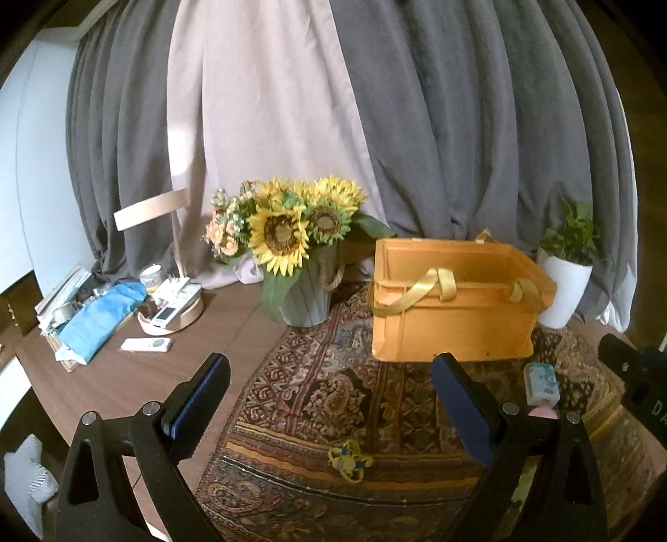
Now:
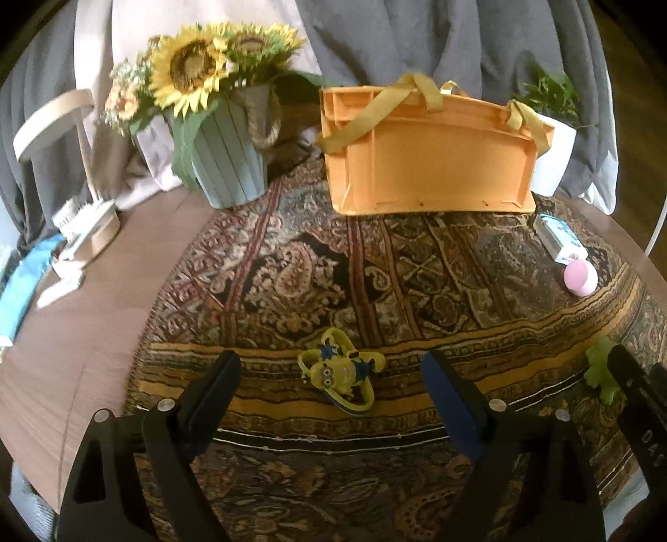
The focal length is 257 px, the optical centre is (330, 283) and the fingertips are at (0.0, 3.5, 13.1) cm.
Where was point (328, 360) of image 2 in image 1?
[343, 456]
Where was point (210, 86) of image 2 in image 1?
[295, 261]
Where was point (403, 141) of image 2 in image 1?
[425, 316]
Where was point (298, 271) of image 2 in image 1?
[340, 397]
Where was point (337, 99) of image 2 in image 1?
[382, 288]
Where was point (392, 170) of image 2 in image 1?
[416, 333]
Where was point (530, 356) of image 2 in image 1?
[468, 474]
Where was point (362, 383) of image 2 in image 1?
[358, 470]
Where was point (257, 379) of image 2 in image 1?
[303, 456]
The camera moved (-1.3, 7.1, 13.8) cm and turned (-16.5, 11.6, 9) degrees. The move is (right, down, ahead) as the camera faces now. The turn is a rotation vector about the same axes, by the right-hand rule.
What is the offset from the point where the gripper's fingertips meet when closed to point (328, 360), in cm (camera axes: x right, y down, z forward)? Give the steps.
Same point in image 1: (343, 456)
Lens distortion: too large to triangulate
Depth ≈ 13.1 cm
Right of the camera ≈ -0.1 cm
Down from the camera ≈ 4.1 cm
From the fingertips = (right, down, depth) − fingertips = (-0.1, 4.1, 13.1) − (0.0, 3.5, 13.1) = (-0.1, 0.6, 0.0) cm
Would the fingertips close on that exact spot? yes
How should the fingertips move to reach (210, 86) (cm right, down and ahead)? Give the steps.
Same point in image 1: (295, 261)
Lens distortion: too large to triangulate
Depth ≈ 16.3 cm
Right of the camera ≈ -10.9 cm
Down from the camera ≈ -18.0 cm
From the fingertips = (right, down, depth) − fingertips = (-10.9, -18.0, 16.3) − (0.0, 3.5, 13.1) = (-10.9, -21.5, 3.2) cm
Would the fingertips close on that exact spot? no
